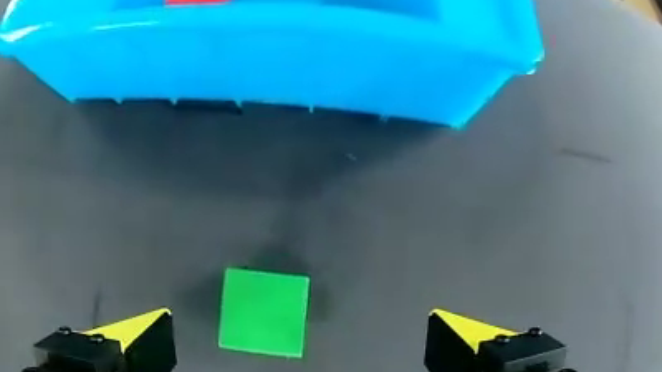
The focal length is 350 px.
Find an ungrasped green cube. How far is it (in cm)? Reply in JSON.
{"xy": [263, 313], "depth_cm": 11.6}
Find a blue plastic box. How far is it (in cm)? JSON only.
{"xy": [280, 57], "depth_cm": 11.9}
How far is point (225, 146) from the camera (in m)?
0.161
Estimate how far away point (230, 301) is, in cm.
11.7
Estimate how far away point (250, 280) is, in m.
0.119
